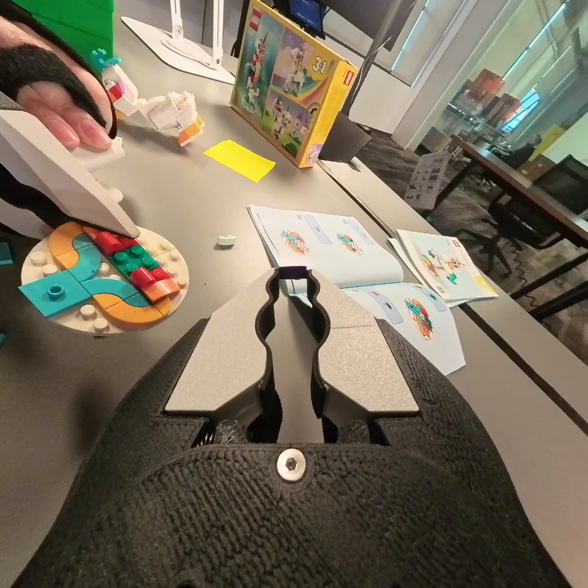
If you measured straight from the spot at pixel (539, 102) to the spot at pixel (491, 17) with a ruler, what would you get? (Unit: m)
About 1.67 metres.
What's the z-distance of the spot at pixel (471, 189) from the camera? (Unit: m)
About 4.71 metres.
How far is the spot at pixel (471, 189) located from the spot at pixel (130, 183)? (Unit: m)
About 6.01 metres.
I want to know how far the spot at pixel (582, 186) is from the camera. (Unit: m)
About 2.05 metres.
Checking: how far is the spot at pixel (582, 186) from the spot at pixel (477, 190)? (Unit: m)
About 3.36 metres.
Depth comparison between the spot at pixel (491, 17) and the spot at pixel (477, 190): which is farther?
The spot at pixel (477, 190).
what depth is the spot at pixel (374, 101) at
(Unit: m)
About 3.87 metres.
